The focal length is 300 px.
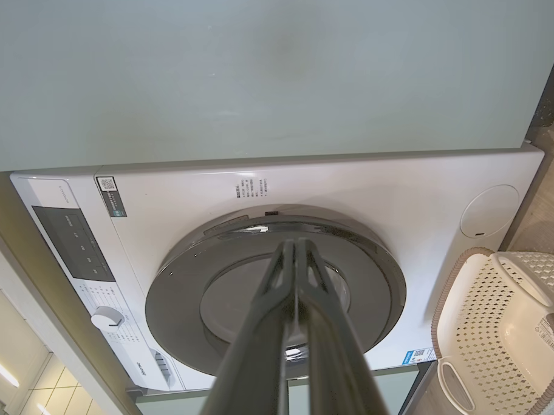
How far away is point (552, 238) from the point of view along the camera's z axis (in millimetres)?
457

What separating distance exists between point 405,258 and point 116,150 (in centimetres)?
49.1

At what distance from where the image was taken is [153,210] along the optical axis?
0.446 m

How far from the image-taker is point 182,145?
0.397 m

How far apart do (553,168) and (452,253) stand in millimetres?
215

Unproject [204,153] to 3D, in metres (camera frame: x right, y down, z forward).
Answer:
(-0.096, -0.072, 0.403)

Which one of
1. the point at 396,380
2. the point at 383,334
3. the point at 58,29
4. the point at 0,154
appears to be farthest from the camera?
the point at 396,380

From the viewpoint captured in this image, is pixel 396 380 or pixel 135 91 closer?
pixel 135 91

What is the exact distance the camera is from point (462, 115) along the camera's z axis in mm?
396

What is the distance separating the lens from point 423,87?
373 millimetres

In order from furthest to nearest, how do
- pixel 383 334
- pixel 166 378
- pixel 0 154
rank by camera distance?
pixel 166 378 > pixel 383 334 > pixel 0 154

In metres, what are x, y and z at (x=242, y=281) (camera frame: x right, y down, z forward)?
(-0.062, 0.135, 0.543)

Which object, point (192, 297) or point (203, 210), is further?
point (192, 297)

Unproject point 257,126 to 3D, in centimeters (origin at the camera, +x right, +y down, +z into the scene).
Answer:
(-2.5, -10.5, 39.0)

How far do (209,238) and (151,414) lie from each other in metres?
0.636

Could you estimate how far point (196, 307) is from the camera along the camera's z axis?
1.825 ft

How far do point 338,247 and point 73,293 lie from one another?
497 mm

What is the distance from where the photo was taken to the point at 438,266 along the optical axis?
1.813 ft

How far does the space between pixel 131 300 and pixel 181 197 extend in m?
0.244

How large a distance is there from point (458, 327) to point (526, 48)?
0.503 m

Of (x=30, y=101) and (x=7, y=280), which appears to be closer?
(x=30, y=101)

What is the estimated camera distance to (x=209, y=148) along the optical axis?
40.1cm

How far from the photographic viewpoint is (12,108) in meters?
0.363
